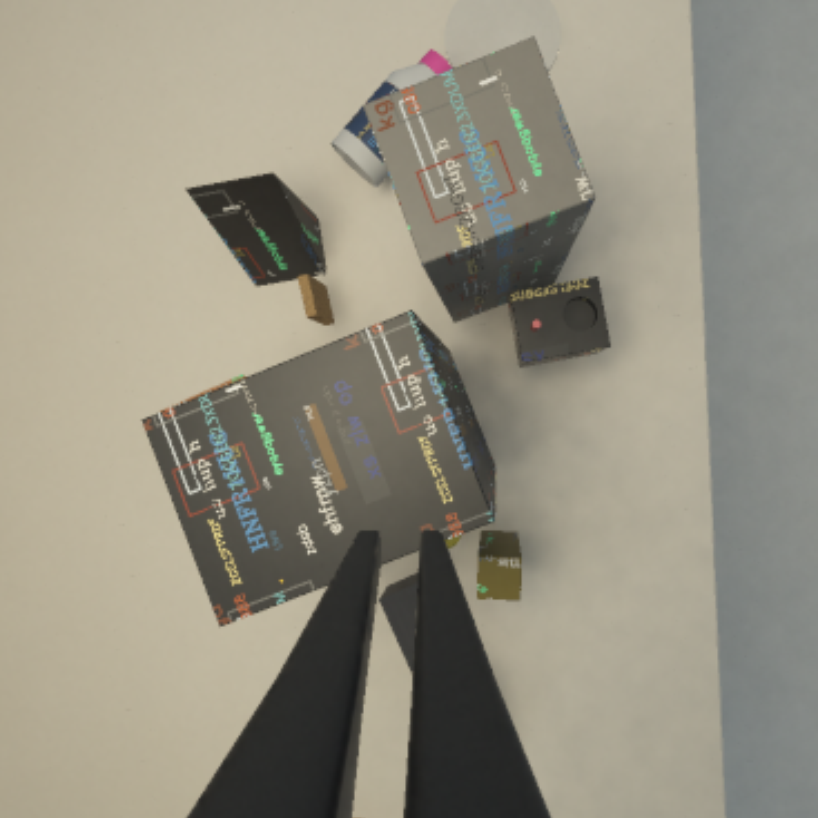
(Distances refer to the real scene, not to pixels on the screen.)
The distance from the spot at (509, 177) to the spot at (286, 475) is 179mm.
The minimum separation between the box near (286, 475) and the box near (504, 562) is 45mm.
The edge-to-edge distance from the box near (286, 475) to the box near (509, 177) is 23mm.
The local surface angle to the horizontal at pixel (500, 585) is 0 degrees.
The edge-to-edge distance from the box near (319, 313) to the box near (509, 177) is 93mm.
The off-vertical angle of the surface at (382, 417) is 90 degrees.
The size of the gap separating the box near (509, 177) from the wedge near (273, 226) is 86mm.
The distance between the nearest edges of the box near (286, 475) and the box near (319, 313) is 59mm.
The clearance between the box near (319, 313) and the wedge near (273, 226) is 10mm.
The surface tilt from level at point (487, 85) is 0 degrees.
